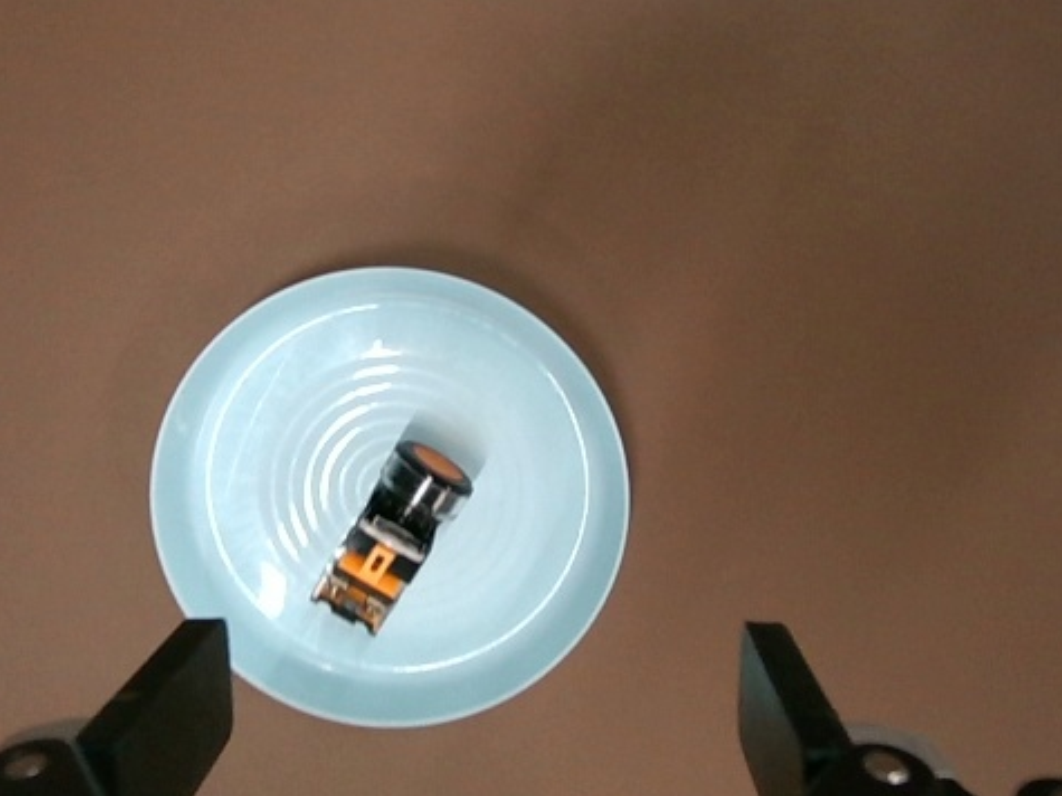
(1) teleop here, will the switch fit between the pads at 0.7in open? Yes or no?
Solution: No.
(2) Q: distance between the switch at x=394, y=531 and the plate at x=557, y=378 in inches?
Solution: Approx. 3in.
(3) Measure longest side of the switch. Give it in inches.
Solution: Approx. 3in.
